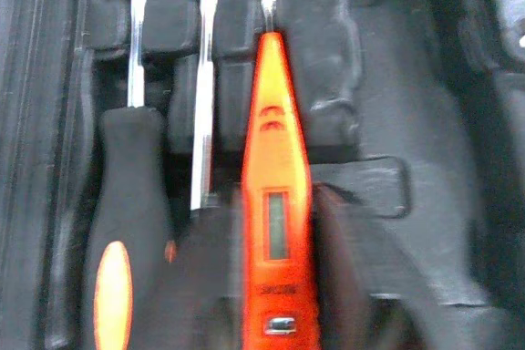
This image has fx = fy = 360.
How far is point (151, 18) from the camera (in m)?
0.105
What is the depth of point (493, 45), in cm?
9.9
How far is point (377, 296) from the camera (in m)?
0.061
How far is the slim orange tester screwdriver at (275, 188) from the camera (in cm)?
9.0
